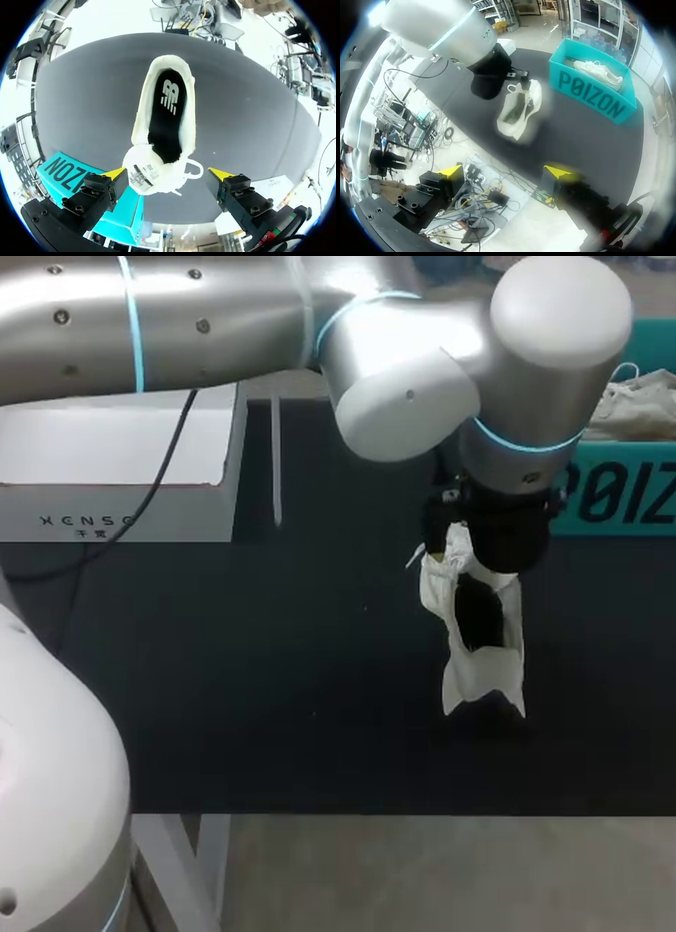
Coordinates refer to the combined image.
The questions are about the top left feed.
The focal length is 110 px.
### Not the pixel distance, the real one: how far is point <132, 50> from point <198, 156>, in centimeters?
Around 30.2 cm, point to point.

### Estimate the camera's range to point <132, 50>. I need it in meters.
0.196 m from the camera.

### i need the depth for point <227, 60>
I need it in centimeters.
I'd estimate 19.5 cm.

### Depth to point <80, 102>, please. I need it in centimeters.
The camera is 23.2 cm from point <80, 102>.

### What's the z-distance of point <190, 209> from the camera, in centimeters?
About 34.2 cm.

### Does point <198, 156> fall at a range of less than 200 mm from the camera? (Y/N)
N

